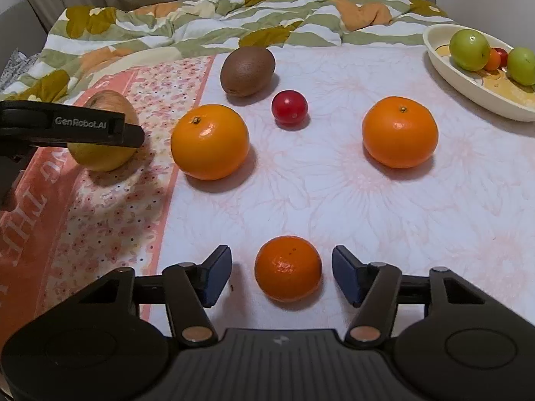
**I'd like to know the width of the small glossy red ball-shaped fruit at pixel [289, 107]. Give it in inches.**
Approx. 1.2 in

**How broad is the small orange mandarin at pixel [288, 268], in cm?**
Approx. 3.6 cm

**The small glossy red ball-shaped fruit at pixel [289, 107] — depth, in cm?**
Approx. 23.0 cm

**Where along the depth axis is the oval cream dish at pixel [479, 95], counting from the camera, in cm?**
Approx. 22.6 cm

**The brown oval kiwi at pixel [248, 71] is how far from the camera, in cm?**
Approx. 25.4 cm

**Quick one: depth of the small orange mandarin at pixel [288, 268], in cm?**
Approx. 14.1 cm

